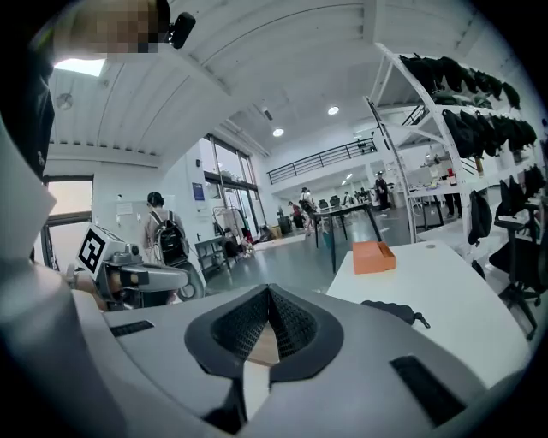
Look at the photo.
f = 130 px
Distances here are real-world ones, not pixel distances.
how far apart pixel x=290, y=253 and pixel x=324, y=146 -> about 5.661 m
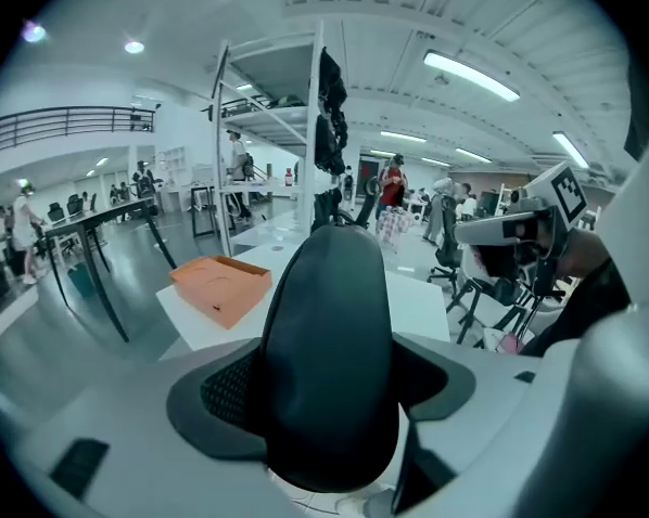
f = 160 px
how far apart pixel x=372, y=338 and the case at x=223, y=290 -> about 0.385 m
